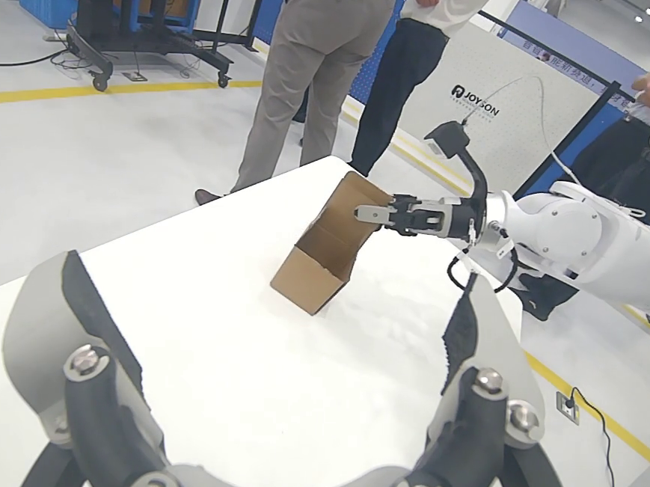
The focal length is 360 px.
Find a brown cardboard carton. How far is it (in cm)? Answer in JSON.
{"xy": [323, 257], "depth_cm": 51.9}
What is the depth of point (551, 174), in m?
2.766
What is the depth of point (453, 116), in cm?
293.6
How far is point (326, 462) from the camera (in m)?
0.376
